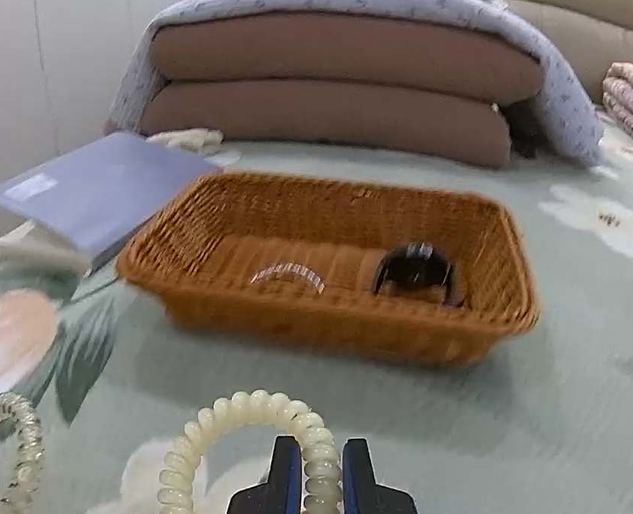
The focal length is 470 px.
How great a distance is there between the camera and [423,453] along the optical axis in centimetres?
24.6

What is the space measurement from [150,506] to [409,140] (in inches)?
24.59

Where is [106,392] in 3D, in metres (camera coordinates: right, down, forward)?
(-0.144, 0.088, 0.283)

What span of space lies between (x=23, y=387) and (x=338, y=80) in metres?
0.61

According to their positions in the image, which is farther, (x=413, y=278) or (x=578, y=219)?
(x=578, y=219)

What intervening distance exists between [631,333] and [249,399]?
1.203 feet

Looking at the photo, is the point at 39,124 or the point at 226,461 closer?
the point at 226,461

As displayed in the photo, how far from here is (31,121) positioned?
3.852 ft

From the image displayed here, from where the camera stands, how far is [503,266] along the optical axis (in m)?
0.33

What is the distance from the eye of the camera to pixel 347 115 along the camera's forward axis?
69.7 centimetres

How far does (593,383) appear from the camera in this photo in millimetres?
290

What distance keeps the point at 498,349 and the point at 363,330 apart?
11.3 centimetres

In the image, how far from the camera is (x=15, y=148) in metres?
1.13

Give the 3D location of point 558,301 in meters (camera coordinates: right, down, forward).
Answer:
(0.219, 0.034, 0.379)

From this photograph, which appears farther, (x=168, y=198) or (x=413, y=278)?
(x=168, y=198)

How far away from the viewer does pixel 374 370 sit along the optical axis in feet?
1.00

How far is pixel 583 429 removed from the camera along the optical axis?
254 millimetres

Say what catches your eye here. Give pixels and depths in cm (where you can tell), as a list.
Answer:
- clear band (287, 271)
- cream spiral bracelet (207, 435)
- wicker basket (505, 313)
- bed (588, 403): 27.4 cm
- book (97, 192): 48.3 cm
